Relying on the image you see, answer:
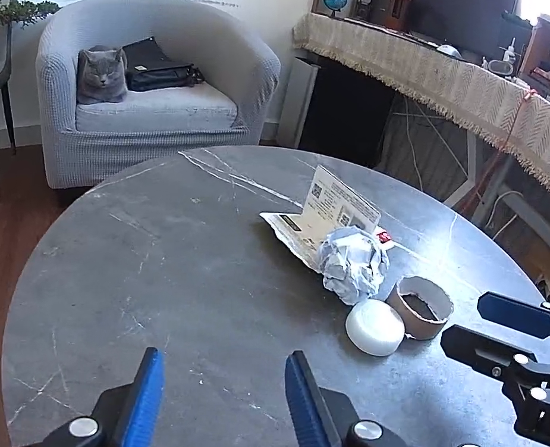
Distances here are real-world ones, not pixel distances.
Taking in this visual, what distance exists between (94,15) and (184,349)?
1.326 meters

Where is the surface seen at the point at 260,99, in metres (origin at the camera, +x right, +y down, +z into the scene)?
(-0.035, -0.376, 1.065)

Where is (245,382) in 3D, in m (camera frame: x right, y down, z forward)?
(-0.014, 0.081, 0.175)

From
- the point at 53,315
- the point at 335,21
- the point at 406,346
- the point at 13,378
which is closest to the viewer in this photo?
the point at 13,378

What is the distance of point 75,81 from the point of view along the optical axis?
0.822m

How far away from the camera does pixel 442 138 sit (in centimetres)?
146.3

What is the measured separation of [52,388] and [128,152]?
37.05 inches

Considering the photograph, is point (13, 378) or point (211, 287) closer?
point (13, 378)

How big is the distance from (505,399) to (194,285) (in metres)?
0.237

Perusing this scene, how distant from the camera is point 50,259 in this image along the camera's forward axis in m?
0.208

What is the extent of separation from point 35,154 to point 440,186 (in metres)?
1.753

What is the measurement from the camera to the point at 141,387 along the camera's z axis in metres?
0.085

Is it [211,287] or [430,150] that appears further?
[430,150]

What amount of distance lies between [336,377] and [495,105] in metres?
0.912

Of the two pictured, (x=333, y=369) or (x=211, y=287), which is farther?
(x=211, y=287)

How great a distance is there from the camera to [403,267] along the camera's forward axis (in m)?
0.298

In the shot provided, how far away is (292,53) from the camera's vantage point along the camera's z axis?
1.645 meters

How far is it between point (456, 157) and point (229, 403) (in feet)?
4.992

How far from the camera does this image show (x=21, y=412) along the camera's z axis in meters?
0.123

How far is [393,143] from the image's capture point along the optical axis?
67.88 inches

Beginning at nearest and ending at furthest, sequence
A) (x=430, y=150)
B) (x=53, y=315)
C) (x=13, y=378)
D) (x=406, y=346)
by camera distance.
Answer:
(x=13, y=378) → (x=53, y=315) → (x=406, y=346) → (x=430, y=150)

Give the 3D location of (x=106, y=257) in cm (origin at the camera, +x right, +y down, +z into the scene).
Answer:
(-11.1, 2.1, 22.3)

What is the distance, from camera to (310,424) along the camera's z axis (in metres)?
0.081
